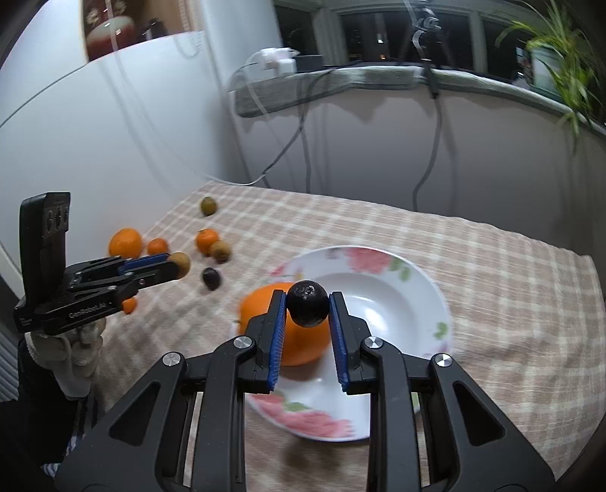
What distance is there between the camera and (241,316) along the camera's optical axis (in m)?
0.154

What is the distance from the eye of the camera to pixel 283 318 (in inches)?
3.91

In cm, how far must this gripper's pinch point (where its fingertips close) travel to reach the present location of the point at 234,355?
6.5

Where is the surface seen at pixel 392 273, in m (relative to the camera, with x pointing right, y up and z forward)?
(0.082, -0.032, 0.205)

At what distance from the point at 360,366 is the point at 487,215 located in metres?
0.466

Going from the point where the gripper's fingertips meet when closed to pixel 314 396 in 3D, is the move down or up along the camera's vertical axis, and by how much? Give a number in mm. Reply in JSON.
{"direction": "down", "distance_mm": 83}

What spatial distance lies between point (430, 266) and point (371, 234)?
0.286 feet

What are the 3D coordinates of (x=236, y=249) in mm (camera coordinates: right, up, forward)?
(-94, -14, 314)

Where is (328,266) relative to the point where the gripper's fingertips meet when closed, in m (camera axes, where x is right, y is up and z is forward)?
(0.023, 0.009, 0.101)

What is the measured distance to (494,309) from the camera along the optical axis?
0.168 meters

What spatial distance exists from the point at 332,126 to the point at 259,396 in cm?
46.0

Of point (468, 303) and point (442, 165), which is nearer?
point (468, 303)

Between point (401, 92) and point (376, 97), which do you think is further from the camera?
point (376, 97)

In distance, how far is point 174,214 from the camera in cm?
43.5

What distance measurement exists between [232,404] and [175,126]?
1.797ft

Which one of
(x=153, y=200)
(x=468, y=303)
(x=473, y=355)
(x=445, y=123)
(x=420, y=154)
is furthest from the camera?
(x=153, y=200)

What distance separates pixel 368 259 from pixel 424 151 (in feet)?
0.924

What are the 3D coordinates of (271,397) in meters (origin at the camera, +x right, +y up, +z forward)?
(-0.024, -0.114, 0.138)

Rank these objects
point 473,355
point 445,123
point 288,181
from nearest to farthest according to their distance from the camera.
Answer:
point 473,355 < point 445,123 < point 288,181

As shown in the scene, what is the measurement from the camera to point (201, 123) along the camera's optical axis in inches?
18.82

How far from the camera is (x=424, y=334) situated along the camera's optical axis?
15.6 cm

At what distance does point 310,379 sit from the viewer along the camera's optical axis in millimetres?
163

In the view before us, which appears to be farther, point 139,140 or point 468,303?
point 139,140

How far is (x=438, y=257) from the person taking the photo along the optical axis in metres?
0.235

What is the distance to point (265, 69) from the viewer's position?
15.85 inches

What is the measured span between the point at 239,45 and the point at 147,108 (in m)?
0.329

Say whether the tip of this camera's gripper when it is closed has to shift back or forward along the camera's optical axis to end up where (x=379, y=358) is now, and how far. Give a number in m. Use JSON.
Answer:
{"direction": "back", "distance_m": 0.062}
